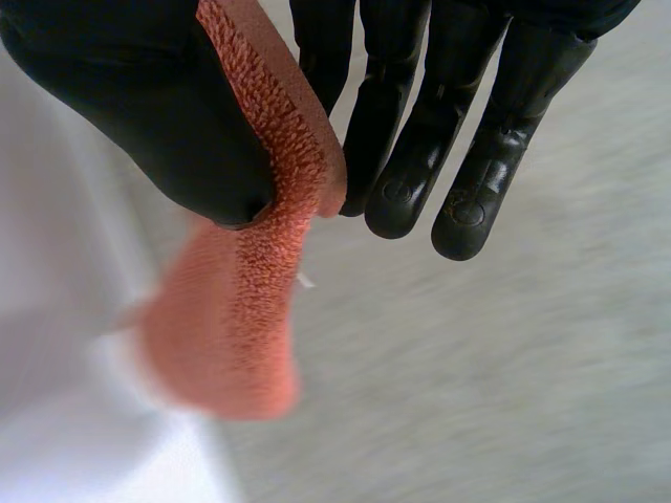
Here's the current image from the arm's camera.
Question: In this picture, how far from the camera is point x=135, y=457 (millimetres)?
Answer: 442

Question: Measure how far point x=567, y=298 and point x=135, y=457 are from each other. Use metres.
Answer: 0.556

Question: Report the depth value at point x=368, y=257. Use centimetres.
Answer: 57.7

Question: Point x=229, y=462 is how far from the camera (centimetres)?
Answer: 60.8

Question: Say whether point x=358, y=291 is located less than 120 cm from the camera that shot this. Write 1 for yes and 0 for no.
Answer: 1

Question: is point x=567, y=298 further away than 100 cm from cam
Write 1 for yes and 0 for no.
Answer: 0

